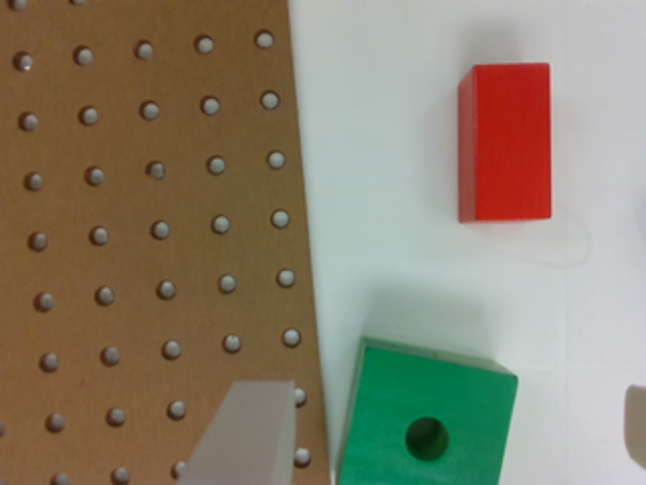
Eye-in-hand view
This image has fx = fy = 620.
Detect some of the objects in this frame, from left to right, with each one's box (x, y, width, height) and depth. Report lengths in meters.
brown pegboard: [0, 0, 329, 485]; 0.254 m
green block with hole: [339, 340, 178, 145]; 0.230 m
red rectangular block: [458, 65, 93, 157]; 0.230 m

